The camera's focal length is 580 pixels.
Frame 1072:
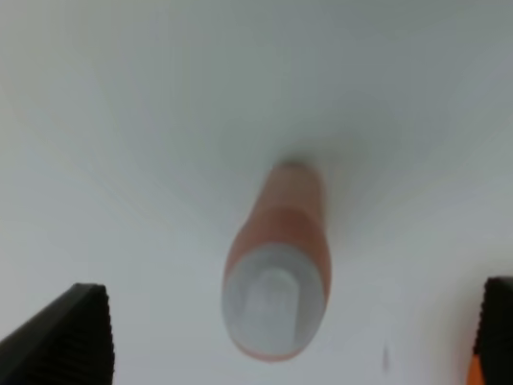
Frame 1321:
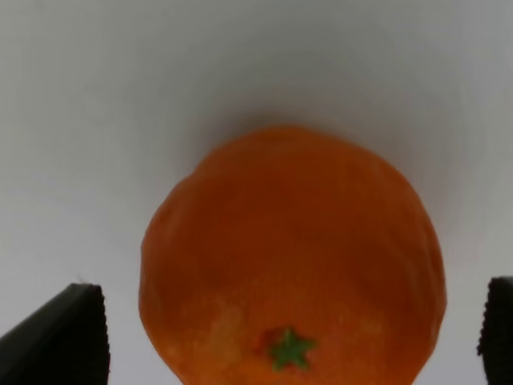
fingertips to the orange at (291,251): 1 cm
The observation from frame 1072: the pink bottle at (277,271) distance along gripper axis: 4 cm
